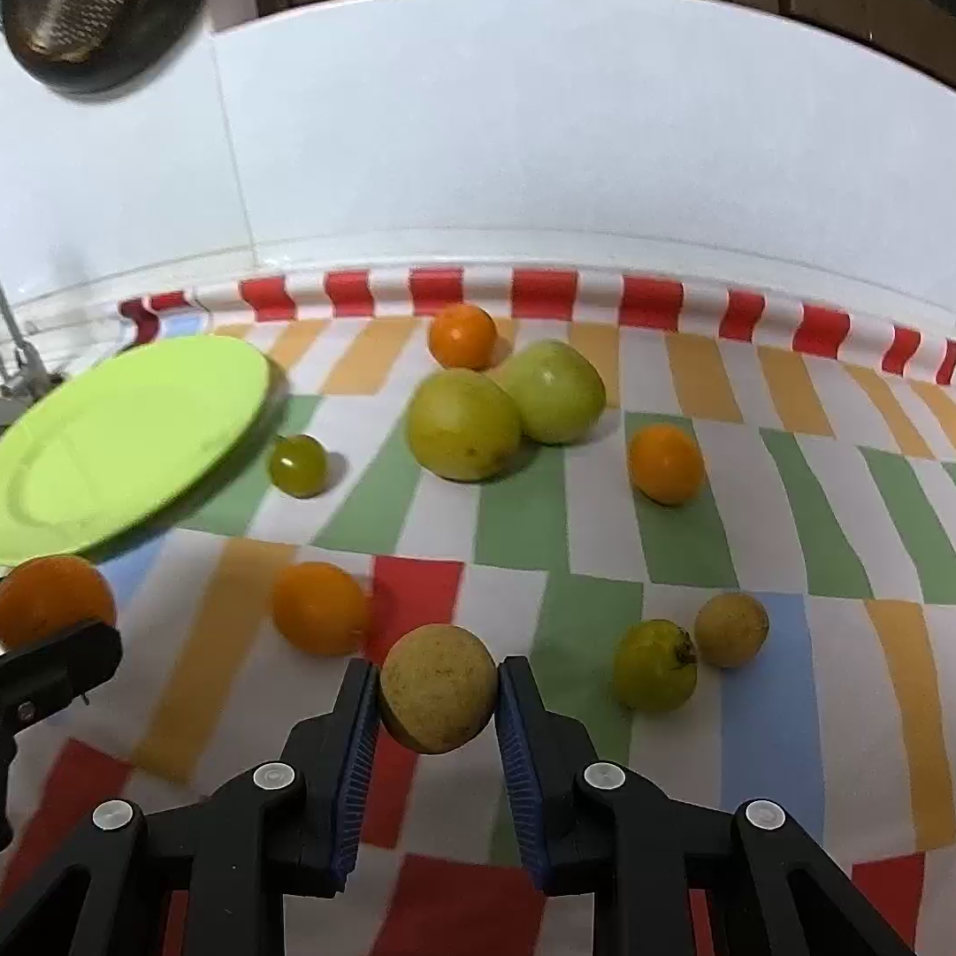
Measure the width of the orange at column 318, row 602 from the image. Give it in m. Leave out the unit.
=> 0.034
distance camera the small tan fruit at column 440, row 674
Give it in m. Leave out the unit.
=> 0.105
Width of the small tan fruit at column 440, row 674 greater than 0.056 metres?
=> no
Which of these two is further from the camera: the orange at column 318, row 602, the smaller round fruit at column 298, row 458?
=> smaller round fruit
